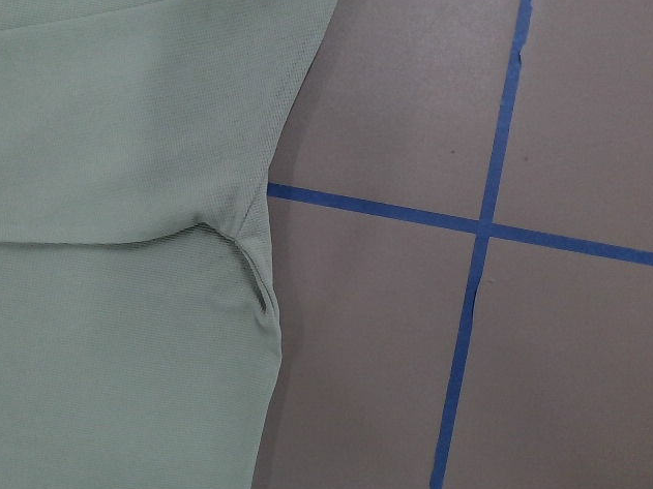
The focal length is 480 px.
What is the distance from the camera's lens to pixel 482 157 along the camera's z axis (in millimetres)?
356

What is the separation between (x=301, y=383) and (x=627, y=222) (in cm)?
27.1

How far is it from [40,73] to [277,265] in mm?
223

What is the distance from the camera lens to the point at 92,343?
35.0cm

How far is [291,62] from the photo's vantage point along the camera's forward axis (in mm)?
353

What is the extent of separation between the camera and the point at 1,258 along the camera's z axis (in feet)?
1.143

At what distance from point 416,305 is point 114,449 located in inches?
9.67

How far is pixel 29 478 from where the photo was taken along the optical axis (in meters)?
0.349

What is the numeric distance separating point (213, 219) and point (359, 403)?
6.77 inches

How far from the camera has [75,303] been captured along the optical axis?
1.145 feet

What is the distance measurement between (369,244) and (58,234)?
22.7cm

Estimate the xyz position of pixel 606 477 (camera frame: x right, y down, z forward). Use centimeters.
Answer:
(20.9, 17.4, 35.5)

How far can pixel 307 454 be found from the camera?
353 mm

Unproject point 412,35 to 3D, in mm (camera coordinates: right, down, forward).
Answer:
(64, -156, 356)

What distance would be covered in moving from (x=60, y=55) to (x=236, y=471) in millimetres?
332

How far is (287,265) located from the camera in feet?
1.162

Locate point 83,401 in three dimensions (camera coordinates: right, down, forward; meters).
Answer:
(-0.178, 0.115, 0.350)

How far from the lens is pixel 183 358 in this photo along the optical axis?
13.79 inches
